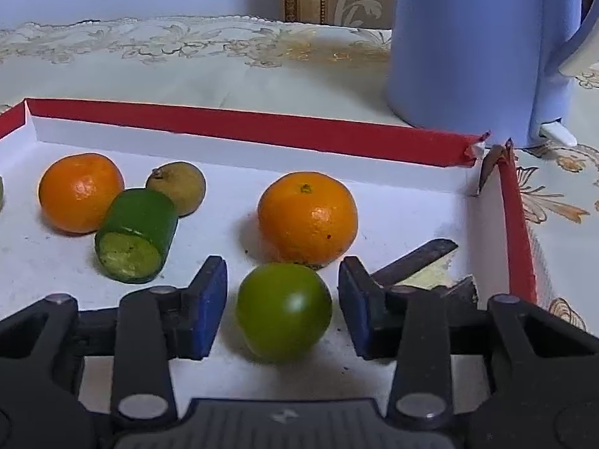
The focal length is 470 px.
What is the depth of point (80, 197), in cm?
21.7
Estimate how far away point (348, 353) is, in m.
0.17
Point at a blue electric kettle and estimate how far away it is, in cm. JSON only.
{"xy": [490, 42], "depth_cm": 27.7}
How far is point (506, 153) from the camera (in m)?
0.22
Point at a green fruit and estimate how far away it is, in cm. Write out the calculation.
Location: (283, 302)
Opposite edges: (241, 328), (327, 291)
Apparent size = sqrt((327 - 241)^2 + (328 - 291)^2) = 94 px
True size: about 3.3 cm
Distance = focal length * true size / apparent size = 470 * 3.3 / 94 = 16.5 cm
